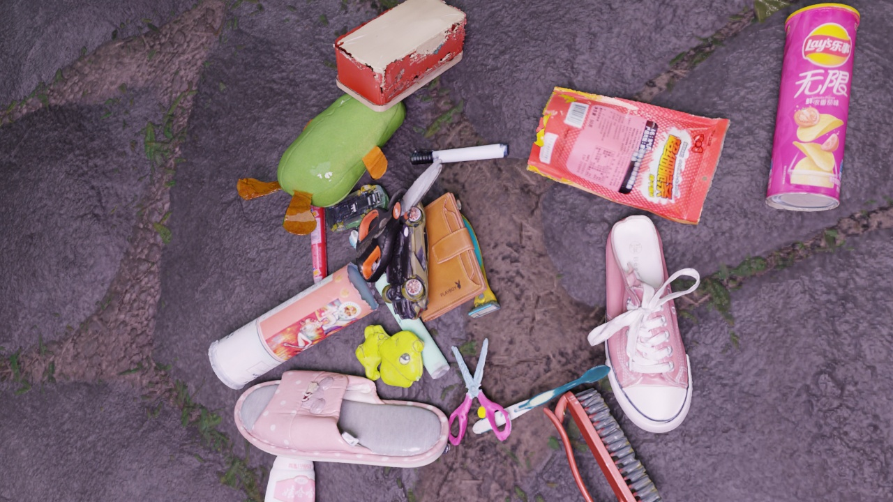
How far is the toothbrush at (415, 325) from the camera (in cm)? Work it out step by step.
Opposite edges: (352, 230), (443, 376)
True size across the line of sight ≈ 21.7 cm
Size in pixels = √((443 − 352)² + (376 − 230)²) = 172 px
Focal length ≈ 640 px
Depth = focal length × true size / size in pixels = 640 × 21.7 / 172 = 80.7 cm
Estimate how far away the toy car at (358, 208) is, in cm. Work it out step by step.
Opposite edges: (326, 226), (385, 190)
True size across the line of sight ≈ 9.1 cm
Size in pixels = √((385 − 326)² + (226 − 190)²) = 69 px
Depth = focal length × true size / size in pixels = 640 × 9.1 / 69 = 84.4 cm
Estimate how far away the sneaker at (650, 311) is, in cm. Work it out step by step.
Opposite edges: (650, 219), (635, 425)
True size across the line of sight ≈ 22.2 cm
Size in pixels = √((650 − 635)² + (425 − 219)²) = 207 px
Depth = focal length × true size / size in pixels = 640 × 22.2 / 207 = 68.6 cm
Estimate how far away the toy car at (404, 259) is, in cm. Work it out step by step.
Opposite edges: (402, 198), (402, 318)
True size across the line of sight ≈ 14.2 cm
Size in pixels = 318 − 198 = 120 px
Depth = focal length × true size / size in pixels = 640 × 14.2 / 120 = 75.7 cm
